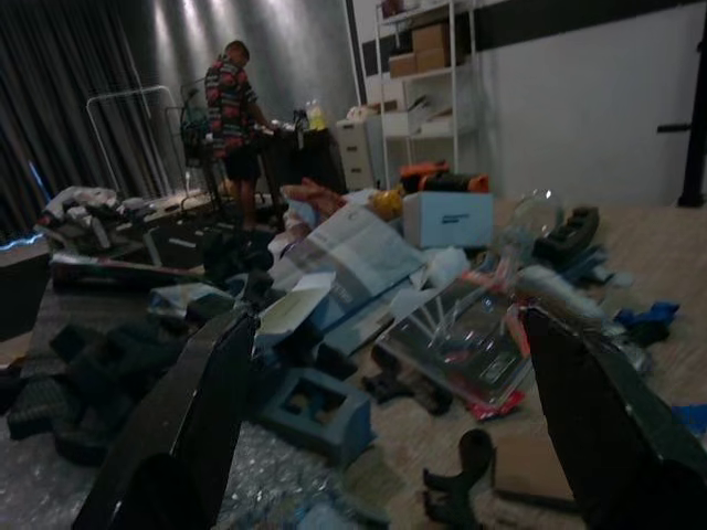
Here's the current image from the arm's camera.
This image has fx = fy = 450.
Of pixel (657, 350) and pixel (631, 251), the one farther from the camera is pixel (631, 251).
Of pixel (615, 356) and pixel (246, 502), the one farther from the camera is pixel (246, 502).
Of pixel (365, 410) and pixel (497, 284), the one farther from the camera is pixel (497, 284).
